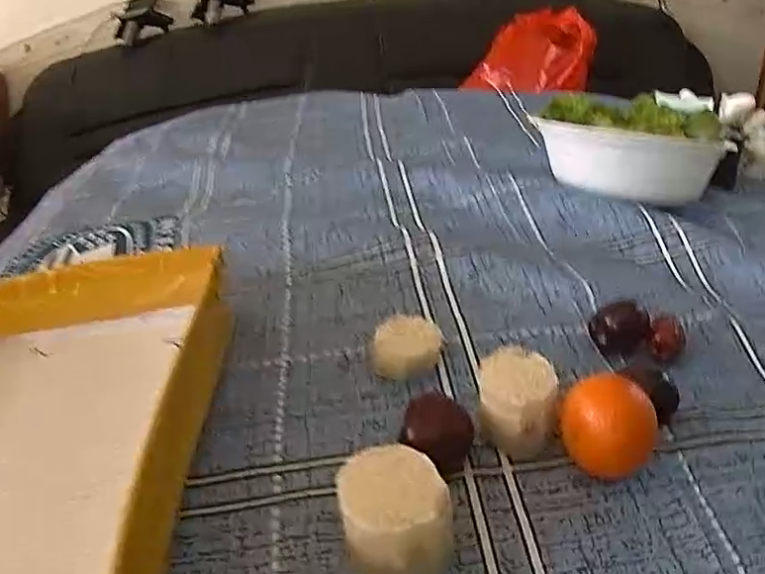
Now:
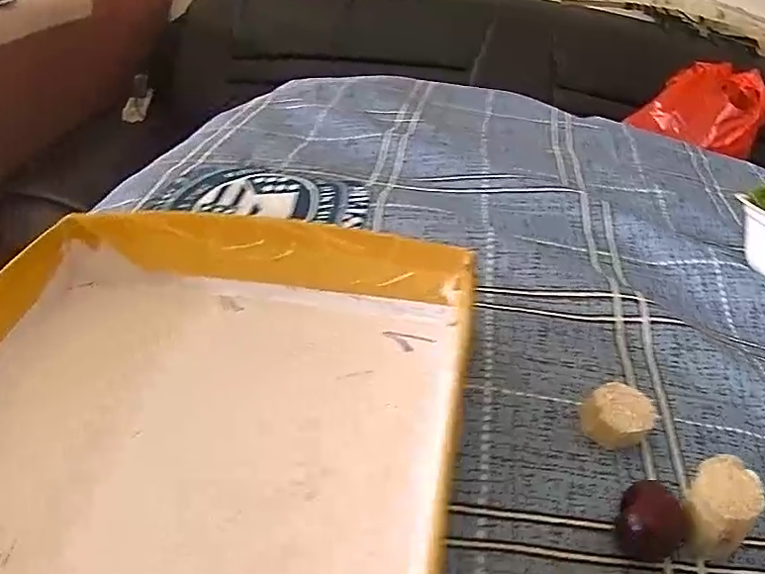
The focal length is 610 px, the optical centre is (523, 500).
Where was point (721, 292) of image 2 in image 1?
[526, 211]
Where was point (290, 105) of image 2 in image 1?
[114, 164]
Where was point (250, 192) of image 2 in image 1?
[75, 252]
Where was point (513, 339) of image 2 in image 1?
[310, 309]
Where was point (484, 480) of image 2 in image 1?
[279, 440]
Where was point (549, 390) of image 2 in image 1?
[343, 343]
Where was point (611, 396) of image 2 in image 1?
[393, 330]
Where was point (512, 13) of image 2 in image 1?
[330, 18]
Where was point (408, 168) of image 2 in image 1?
[218, 189]
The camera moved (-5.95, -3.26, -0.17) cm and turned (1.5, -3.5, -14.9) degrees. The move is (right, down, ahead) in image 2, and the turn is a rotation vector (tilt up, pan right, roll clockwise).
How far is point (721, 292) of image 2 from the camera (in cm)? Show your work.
Match in image 1: (526, 211)
Lens distortion: too large to triangulate
Depth by eye ~ 37.1 cm
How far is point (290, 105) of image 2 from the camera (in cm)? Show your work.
Match in image 1: (114, 164)
Lens distortion: too large to triangulate
Depth by eye ~ 47.1 cm
